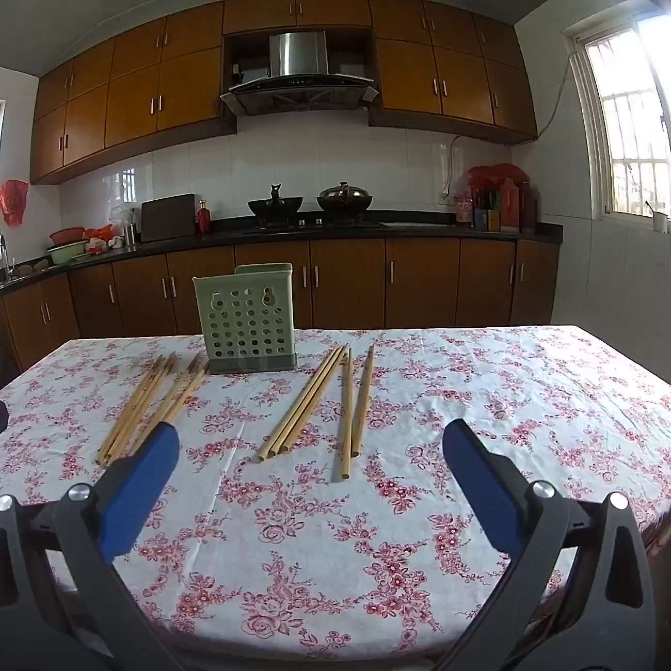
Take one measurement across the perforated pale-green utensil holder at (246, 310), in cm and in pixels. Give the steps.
True size ≈ 12.3 cm
Edges: (201, 321), (292, 316)
Size in the image = √((292 − 201)² + (321 − 316)²) = 91 px
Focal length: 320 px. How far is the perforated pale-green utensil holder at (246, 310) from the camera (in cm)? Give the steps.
Distance from the camera = focal length × true size ÷ size in the image = 320 × 12.3 ÷ 91 = 43.3 cm
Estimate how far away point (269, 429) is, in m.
0.316
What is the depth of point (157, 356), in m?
0.486
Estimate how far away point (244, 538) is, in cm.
19.2
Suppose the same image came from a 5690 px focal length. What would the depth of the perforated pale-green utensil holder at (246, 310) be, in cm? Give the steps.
Distance from the camera = focal length × true size ÷ size in the image = 5690 × 12.3 ÷ 91 = 769.1 cm
